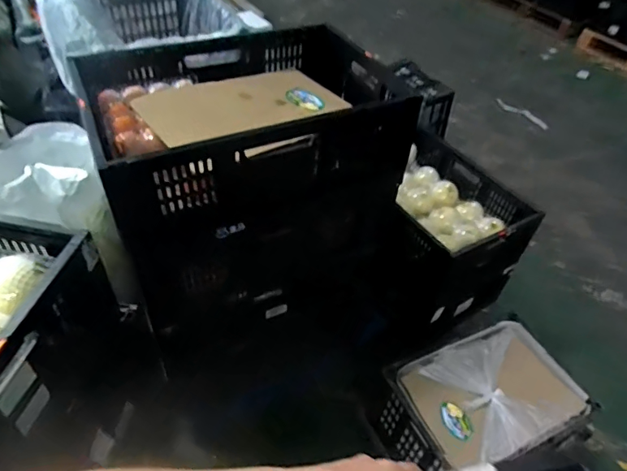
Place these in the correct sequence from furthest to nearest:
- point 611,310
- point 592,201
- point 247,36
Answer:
1. point 592,201
2. point 611,310
3. point 247,36

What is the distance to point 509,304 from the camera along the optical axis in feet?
5.45

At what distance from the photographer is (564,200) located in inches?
80.41

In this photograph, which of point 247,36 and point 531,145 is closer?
point 247,36

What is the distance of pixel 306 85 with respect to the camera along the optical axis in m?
1.04

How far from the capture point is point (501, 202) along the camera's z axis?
139.7 centimetres

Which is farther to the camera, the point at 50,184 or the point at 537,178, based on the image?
the point at 537,178

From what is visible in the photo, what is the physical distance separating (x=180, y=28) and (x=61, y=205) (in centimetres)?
71.8

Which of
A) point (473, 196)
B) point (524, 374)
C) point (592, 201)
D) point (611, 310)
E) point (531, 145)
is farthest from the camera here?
point (531, 145)

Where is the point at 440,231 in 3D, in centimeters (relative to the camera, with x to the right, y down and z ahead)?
(36.1, -1.0, 129.6)

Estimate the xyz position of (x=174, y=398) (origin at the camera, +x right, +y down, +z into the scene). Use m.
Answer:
(-0.323, 0.378, 1.058)

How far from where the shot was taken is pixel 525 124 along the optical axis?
258.1 cm

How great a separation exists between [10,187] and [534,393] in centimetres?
129.6

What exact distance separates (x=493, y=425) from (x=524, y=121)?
2022 millimetres

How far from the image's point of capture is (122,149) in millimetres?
875

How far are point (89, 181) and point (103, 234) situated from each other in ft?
0.75

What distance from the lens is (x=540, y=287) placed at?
168.3 cm

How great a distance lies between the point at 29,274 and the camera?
2.112 ft

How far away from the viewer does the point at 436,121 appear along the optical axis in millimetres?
1901

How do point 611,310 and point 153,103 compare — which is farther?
point 611,310

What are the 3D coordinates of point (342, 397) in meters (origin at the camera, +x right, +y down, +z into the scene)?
(0.087, 0.488, 1.375)

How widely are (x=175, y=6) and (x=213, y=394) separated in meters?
1.15

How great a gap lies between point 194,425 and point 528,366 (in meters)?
0.87
